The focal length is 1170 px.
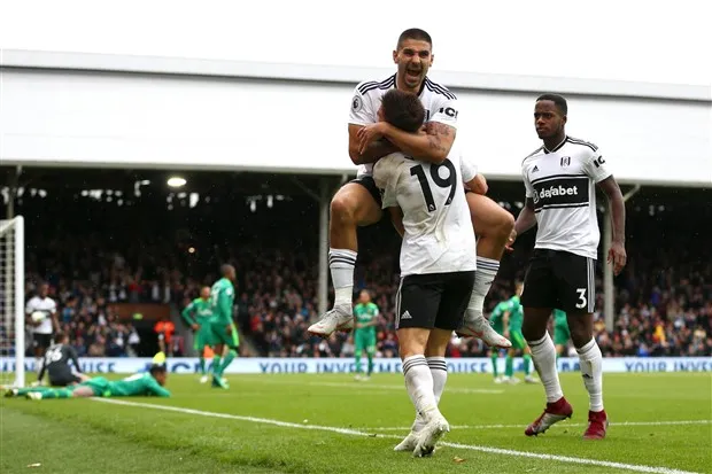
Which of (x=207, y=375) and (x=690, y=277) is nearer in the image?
(x=207, y=375)

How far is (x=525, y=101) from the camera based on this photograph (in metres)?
39.7

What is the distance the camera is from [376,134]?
22.6 ft

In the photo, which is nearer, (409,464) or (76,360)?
(409,464)

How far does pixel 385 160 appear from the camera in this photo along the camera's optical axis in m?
7.00

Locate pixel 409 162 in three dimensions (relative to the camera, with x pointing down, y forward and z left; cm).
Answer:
(-45, 696, -32)

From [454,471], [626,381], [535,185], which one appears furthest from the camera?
[626,381]

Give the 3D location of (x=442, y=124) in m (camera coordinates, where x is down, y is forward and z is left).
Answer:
(-0.68, 7.00, -0.52)

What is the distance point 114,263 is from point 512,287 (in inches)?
568

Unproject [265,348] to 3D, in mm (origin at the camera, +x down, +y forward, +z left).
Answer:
(3488, 36500, 2823)

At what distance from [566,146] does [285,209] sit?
117ft

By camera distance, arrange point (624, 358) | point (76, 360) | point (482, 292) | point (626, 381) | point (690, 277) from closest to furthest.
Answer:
point (482, 292), point (76, 360), point (626, 381), point (624, 358), point (690, 277)

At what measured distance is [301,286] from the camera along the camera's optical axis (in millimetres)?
40719

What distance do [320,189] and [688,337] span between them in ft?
44.9

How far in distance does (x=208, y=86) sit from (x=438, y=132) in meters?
30.7

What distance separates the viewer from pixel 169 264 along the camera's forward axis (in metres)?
40.5

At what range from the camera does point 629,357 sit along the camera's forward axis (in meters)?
38.1

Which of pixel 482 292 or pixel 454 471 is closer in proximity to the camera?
pixel 454 471

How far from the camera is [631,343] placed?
1543 inches

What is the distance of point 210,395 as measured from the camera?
685 inches

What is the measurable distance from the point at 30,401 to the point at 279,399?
3.33 m

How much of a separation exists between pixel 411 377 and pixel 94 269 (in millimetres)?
33502

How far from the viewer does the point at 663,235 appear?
4766cm
